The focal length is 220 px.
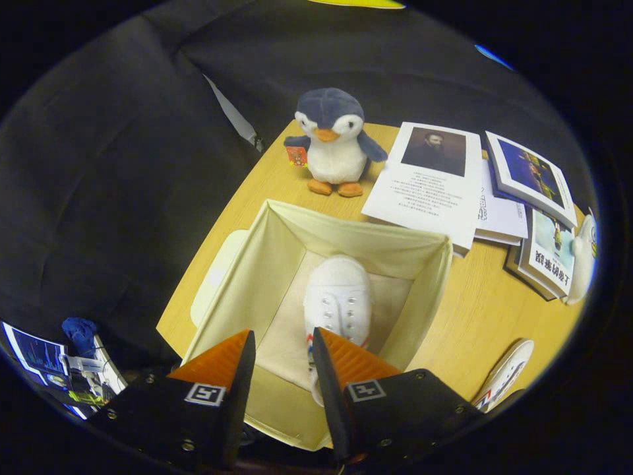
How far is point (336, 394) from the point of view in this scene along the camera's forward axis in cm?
6.9

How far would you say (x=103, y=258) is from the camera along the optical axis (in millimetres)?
494

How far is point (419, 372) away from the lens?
7.1 centimetres

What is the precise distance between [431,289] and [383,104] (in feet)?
1.86

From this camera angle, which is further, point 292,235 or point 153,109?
point 153,109

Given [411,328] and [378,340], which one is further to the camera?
[378,340]

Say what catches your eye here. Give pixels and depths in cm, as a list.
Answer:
- open cloth box (250, 278): 24.2 cm

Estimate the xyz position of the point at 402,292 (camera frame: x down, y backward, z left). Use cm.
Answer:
(9.3, -30.3, -13.4)

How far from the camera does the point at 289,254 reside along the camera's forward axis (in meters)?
0.32

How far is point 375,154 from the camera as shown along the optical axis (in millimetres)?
316

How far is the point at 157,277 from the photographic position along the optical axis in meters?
0.72

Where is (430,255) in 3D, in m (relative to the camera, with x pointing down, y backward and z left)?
(0.020, -0.201, -0.118)

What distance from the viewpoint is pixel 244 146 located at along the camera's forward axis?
0.90 meters

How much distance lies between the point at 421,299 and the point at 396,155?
0.937 feet

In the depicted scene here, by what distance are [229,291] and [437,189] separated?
0.33 metres

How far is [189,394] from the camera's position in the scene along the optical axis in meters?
0.05

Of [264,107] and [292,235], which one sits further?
[264,107]

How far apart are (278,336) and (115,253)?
715 millimetres
